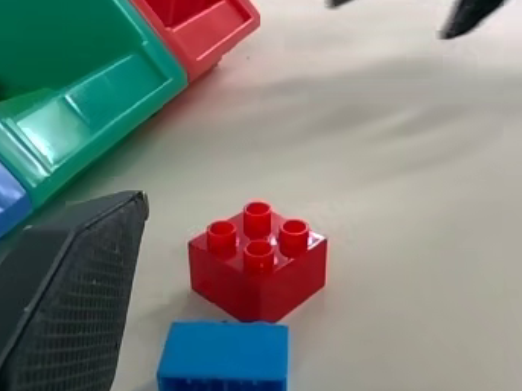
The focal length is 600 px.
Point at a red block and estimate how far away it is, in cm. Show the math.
Pixel: (256, 260)
Edges: (209, 300), (307, 225)
Span in pixels = sqrt((307 - 209)^2 + (300 - 225)^2) = 123 px
True span: about 4.0 cm
Distance from the camera = focal length * true span / span in pixels = 600 * 4.0 / 123 = 19.5 cm
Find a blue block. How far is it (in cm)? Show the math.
Pixel: (222, 370)
Edges: (159, 369), (286, 373)
Span in pixels = sqrt((286 - 159)^2 + (373 - 369)^2) = 127 px
True span: about 3.1 cm
Distance from the camera = focal length * true span / span in pixels = 600 * 3.1 / 127 = 14.6 cm
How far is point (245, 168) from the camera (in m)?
0.277
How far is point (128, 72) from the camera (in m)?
0.270
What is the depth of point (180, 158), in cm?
28.3
